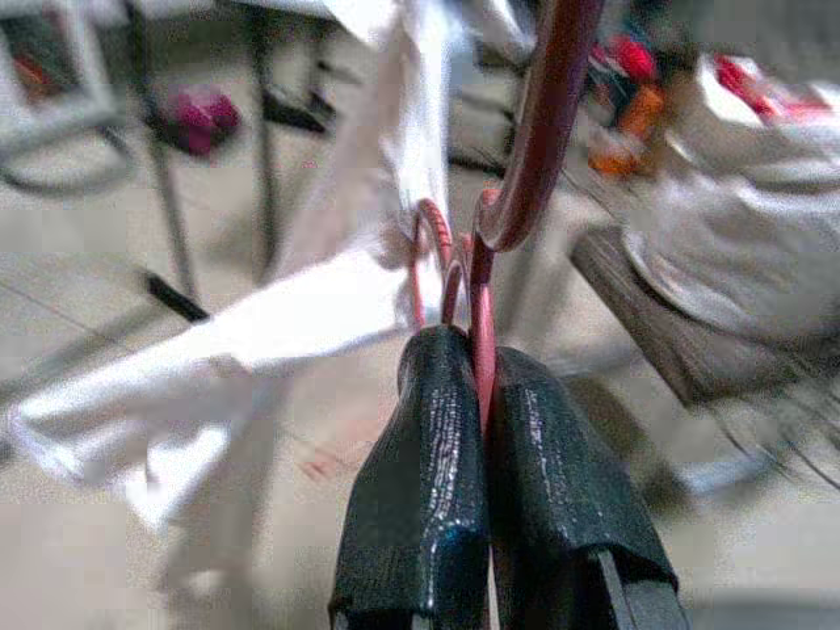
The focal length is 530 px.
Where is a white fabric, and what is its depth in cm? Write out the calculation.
Pixel: (733, 236)
Opposite edges: (721, 327), (768, 124)
Size in the image = √((768 - 721)² + (327 - 124)²) = 208 px
Real size ≈ 29.5 cm
Distance from the camera = focal length × real size / size in the image = 530 × 29.5 / 208 = 75.2 cm
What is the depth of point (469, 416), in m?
0.070
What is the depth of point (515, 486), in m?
0.065
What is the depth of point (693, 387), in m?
0.802
